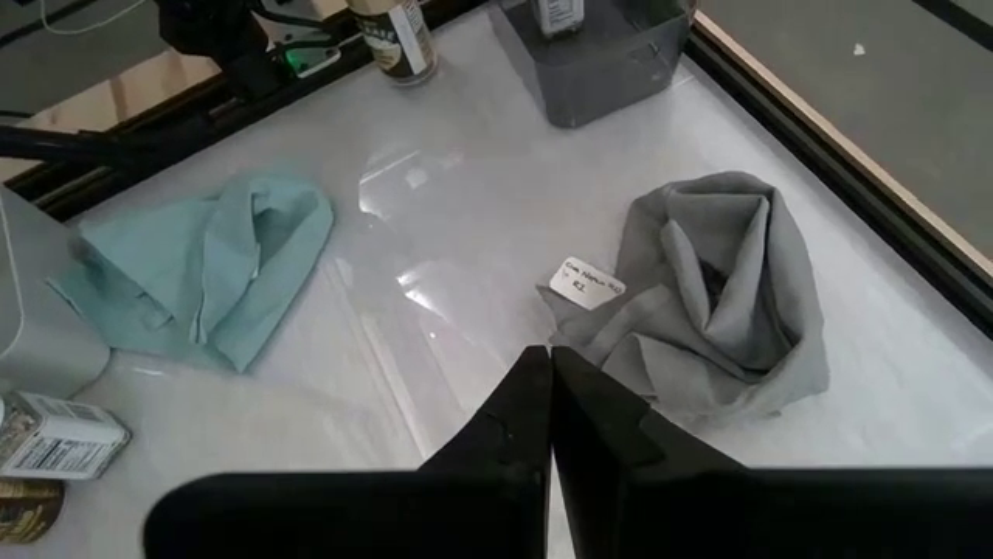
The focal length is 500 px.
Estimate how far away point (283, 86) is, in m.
0.516
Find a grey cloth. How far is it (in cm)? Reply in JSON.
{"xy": [705, 339], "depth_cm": 30.3}
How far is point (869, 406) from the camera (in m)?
0.322
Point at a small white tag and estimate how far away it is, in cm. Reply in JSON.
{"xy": [587, 286], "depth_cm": 37.4}
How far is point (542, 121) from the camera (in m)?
0.464
